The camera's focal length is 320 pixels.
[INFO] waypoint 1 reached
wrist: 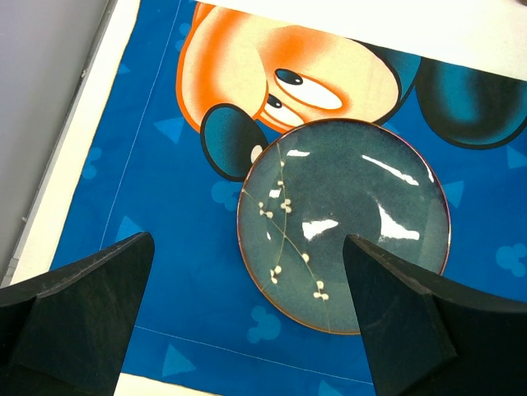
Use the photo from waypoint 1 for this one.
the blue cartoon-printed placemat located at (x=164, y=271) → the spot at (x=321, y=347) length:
17.5 cm
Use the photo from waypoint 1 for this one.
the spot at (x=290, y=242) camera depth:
33.0 cm
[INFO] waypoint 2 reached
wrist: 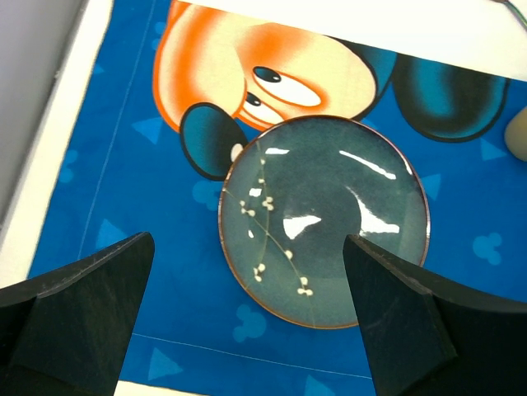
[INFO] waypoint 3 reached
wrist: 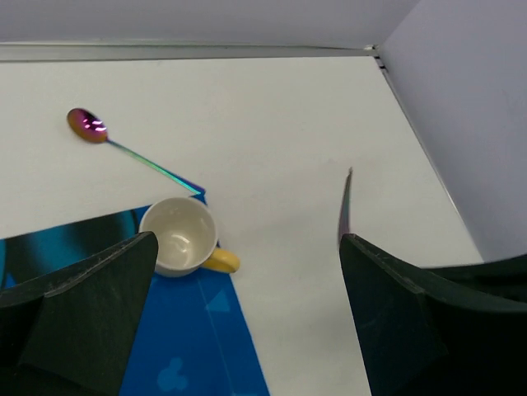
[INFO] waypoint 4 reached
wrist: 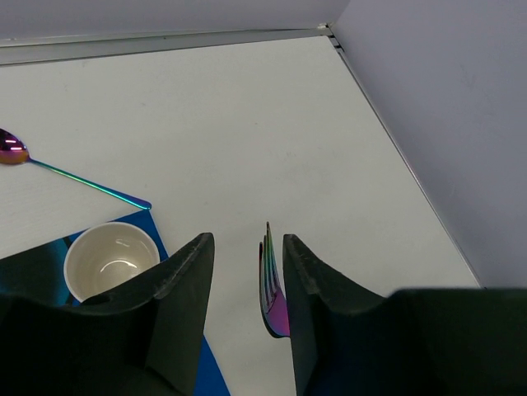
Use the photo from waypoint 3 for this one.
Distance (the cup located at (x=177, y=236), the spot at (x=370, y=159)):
39.7 cm
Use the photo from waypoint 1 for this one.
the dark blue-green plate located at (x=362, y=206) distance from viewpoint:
33.9 cm
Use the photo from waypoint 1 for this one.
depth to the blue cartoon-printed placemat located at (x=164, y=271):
32.8 cm
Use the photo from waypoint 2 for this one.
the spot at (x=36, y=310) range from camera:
7.3 cm
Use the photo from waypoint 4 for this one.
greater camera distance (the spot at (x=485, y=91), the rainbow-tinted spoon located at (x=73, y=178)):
the spot at (x=485, y=91)
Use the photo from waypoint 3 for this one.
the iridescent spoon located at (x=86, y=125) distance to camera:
42.5 cm
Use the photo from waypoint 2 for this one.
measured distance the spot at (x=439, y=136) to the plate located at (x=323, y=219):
17.0 cm
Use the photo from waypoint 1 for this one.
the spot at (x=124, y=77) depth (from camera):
36.1 cm
